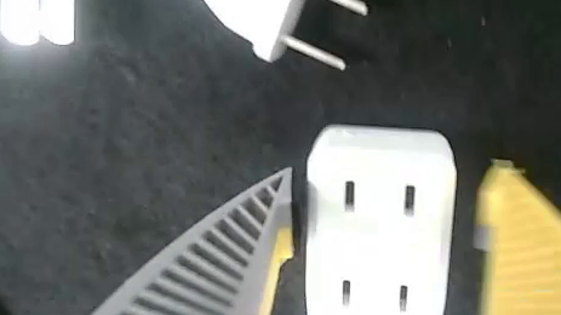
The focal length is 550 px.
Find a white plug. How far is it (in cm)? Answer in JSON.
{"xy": [382, 183], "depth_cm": 11.1}
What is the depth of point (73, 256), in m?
0.146
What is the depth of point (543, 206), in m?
0.109
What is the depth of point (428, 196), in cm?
11.2
